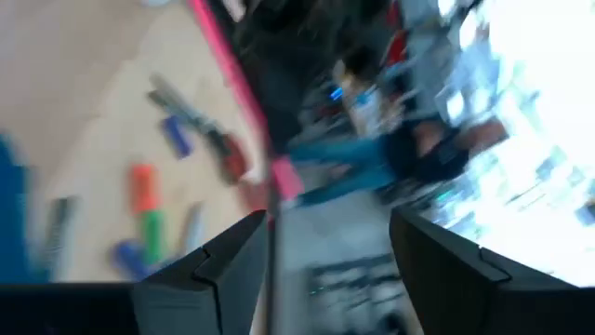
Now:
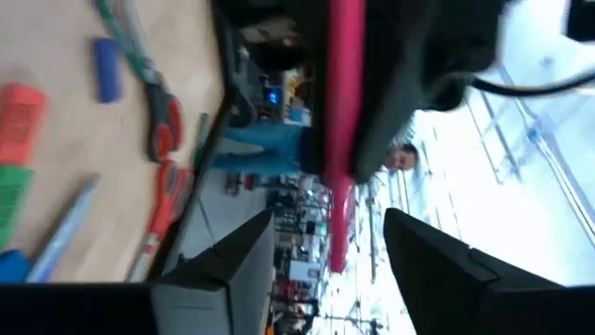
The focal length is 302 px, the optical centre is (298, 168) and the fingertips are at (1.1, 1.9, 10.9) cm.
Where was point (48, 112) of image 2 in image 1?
[157, 173]
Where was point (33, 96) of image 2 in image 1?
[145, 168]
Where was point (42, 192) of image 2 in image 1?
[172, 221]
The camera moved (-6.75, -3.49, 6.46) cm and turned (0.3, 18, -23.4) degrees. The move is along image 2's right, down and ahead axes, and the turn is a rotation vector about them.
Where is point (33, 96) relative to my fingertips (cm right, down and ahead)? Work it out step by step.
Same point in image 1: (145, 168)
Lens distortion: small
Corrected for the turn = (145, 168) rotated by (-0.3, -18, 23.4) degrees = (18, 71)
Parallax in y = 71 - 96 = -25 px
Pixels from centre = 71 - 168 = -97 px
Depth = (focal length * move down - pixels from centre * move ahead) / parallax = (302 * (-3.49) - (-97) * 6.46) / (-25) = (-1053.98 - (-626.62)) / (-25) = -427.36 / (-25) = 17.1 cm
Right of the camera: about -15.2 cm
Down from the camera: about -4.1 cm
From the fingertips = (right, down, depth) - fingertips = (-15.2, -4.1, 17.1) - (1.1, 1.9, 10.9) = (-16.3, -6.0, 6.2) cm
Would the fingertips close on that exact spot? no
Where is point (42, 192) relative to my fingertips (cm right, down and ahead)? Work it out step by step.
Same point in image 1: (172, 221)
Lens distortion: small
Corrected for the turn = (172, 221) rotated by (-0.3, -18, 23.4) degrees = (26, 146)
Parallax in y = 146 - 192 = -46 px
Pixels from centre = 146 - 168 = -22 px
Depth = (focal length * move down - pixels from centre * move ahead) / parallax = (302 * (-3.49) - (-22) * 6.46) / (-46) = (-1053.98 - (-142.12)) / (-46) = -911.86 / (-46) = 19.8 cm
Right of the camera: about -17.1 cm
Down from the camera: about 1.5 cm
From the fingertips = (right, down, depth) - fingertips = (-17.1, 1.5, 19.8) - (1.1, 1.9, 10.9) = (-18.2, -0.4, 8.9) cm
Would the fingertips close on that exact spot? no
